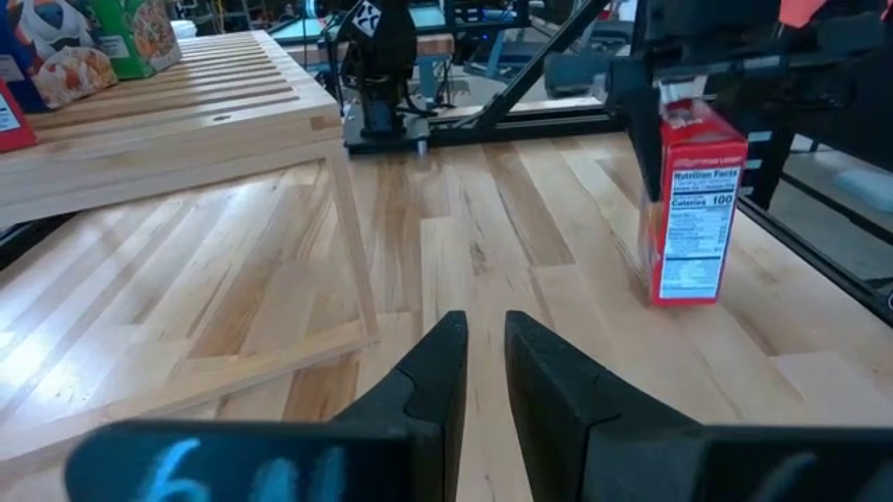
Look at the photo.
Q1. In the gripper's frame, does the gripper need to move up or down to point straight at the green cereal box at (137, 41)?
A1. up

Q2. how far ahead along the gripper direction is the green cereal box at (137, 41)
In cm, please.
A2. 23.9

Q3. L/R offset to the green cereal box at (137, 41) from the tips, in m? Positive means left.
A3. +0.224

